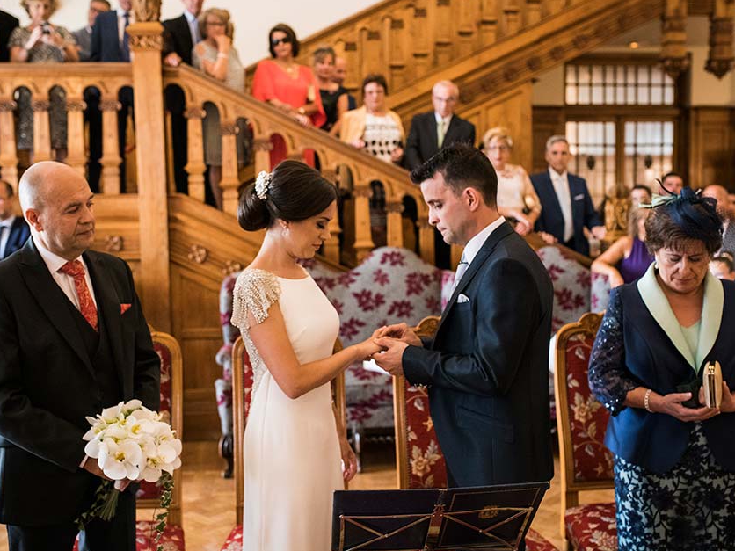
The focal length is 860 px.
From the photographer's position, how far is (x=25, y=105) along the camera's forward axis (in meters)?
5.74

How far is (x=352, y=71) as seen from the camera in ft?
29.3

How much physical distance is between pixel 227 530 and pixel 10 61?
11.6 ft

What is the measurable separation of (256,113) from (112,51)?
3.89 feet

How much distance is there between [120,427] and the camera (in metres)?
2.09

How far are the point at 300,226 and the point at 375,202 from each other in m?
3.89

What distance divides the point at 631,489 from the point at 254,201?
1.43m

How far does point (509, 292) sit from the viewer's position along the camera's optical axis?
85.3 inches

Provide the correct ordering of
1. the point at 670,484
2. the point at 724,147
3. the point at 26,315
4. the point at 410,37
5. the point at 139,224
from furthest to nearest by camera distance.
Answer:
the point at 724,147, the point at 410,37, the point at 139,224, the point at 670,484, the point at 26,315

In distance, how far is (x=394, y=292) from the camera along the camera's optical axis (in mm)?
5643

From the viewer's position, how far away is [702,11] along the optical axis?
29.9 feet

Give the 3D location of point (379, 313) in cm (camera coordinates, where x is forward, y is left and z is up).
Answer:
(565, -8, -25)

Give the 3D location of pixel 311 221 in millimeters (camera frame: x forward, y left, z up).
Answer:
(2374, 155, 151)

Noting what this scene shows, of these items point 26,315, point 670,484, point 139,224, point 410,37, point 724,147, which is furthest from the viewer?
point 724,147

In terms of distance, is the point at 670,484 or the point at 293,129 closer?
the point at 670,484

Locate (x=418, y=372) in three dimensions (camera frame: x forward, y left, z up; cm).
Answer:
(228, -14, -26)

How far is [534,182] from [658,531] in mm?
4067

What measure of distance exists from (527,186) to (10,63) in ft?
11.8

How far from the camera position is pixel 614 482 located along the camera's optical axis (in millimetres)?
3100

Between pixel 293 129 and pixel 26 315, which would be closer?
pixel 26 315

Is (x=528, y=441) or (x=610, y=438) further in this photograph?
(x=610, y=438)

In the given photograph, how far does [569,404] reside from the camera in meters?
3.20

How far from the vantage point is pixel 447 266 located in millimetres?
6176
